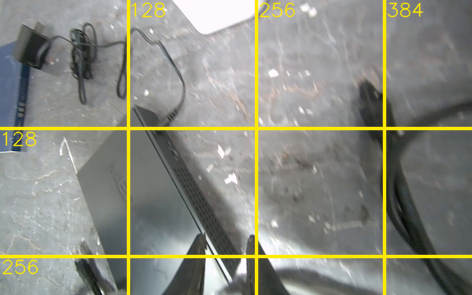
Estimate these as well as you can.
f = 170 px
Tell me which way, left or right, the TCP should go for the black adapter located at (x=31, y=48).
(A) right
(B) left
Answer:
(B)
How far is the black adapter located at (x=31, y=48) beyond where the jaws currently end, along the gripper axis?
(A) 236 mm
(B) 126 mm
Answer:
(A)
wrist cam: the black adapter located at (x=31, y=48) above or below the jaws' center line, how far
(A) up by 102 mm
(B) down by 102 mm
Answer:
(A)
